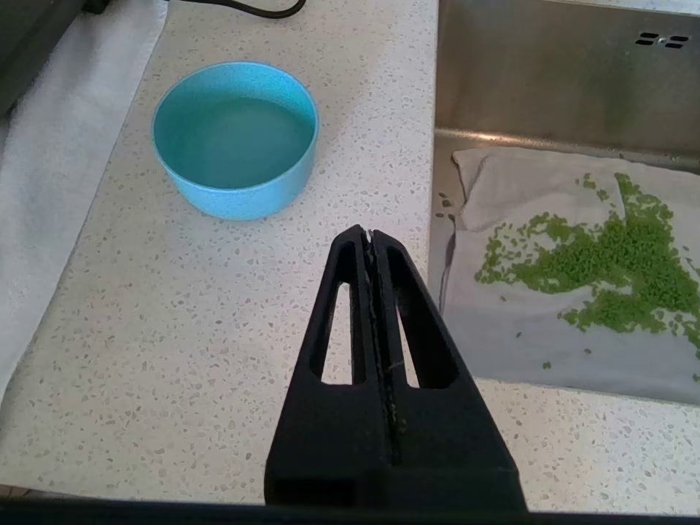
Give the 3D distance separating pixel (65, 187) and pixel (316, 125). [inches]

It's about 7.3 in.

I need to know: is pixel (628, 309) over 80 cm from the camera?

No

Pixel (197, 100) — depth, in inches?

Its depth is about 12.9 in.

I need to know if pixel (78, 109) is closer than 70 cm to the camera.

Yes

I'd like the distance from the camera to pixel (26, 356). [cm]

The camera is 27.4 cm from pixel (26, 356).

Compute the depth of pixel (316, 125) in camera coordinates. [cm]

Depth: 29.5 cm.

